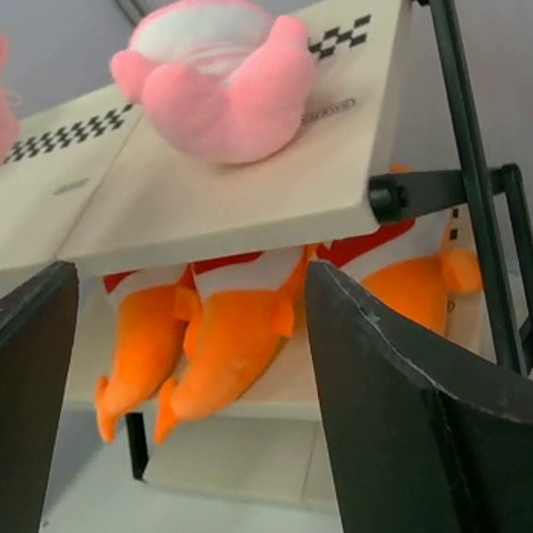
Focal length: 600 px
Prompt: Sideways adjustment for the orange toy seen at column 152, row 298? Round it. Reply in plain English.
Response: 2 inches to the left, approximately.

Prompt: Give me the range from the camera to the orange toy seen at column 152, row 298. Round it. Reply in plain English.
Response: Roughly 22 inches from the viewpoint.

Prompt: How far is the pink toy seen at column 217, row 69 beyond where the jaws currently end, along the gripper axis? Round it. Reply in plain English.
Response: About 8 inches along the axis.

